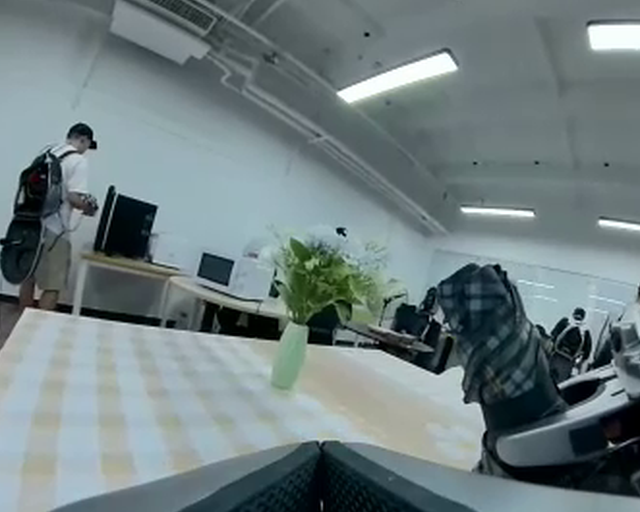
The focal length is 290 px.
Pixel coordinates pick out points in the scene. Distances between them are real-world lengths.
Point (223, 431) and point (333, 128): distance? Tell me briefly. approx 3.54 m
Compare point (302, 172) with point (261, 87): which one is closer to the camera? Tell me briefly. Pretty sure it's point (261, 87).
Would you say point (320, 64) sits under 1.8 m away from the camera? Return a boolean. False
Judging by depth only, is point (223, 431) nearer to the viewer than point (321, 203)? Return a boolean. True
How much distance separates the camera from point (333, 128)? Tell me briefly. Maybe 3.38 m.
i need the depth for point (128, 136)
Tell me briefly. Point (128, 136) sits about 2.33 m away.
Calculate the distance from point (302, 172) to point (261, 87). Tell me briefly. About 1.07 m apart.
